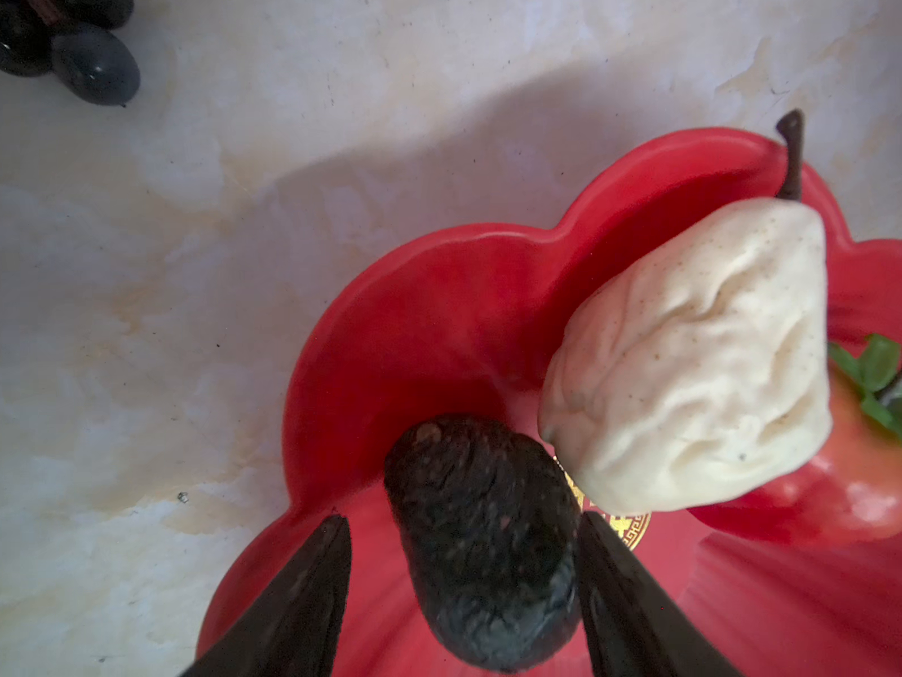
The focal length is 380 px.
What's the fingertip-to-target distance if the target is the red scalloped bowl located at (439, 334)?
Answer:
approx. 4.9 cm
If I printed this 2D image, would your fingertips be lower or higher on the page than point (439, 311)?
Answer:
lower
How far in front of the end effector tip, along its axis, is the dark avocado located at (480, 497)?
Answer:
approx. 0.6 cm
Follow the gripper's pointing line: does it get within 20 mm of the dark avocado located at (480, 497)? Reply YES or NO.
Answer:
YES
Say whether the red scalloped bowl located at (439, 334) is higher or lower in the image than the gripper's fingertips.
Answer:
higher
